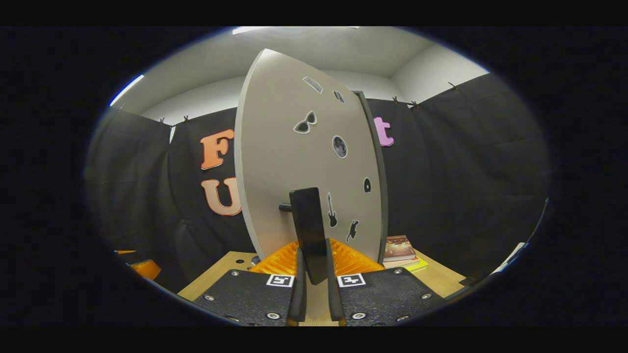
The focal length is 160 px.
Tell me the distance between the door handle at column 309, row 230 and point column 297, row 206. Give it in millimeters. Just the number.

24

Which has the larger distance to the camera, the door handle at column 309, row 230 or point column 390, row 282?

door handle at column 309, row 230

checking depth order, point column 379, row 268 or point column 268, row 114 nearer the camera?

point column 379, row 268

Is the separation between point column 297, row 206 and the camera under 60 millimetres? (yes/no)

no

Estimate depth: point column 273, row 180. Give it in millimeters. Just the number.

116

